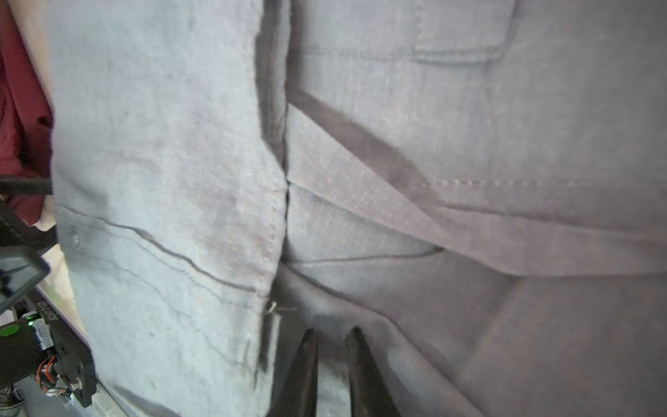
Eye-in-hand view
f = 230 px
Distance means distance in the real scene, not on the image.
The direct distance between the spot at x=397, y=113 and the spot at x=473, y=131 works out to 0.9 in.
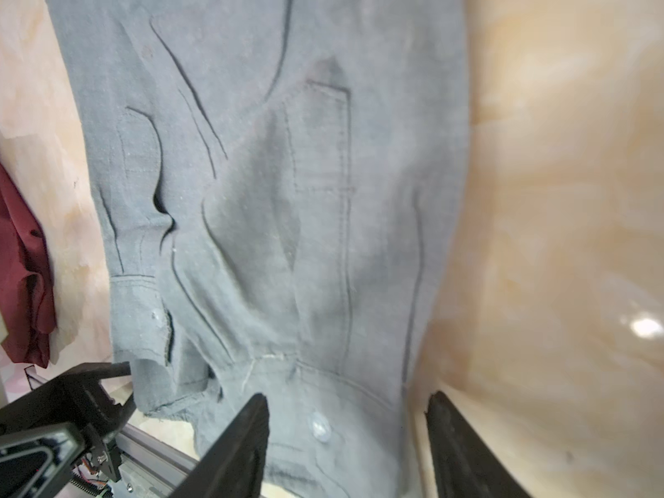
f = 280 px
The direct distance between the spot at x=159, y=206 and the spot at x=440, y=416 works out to 7.1 in.
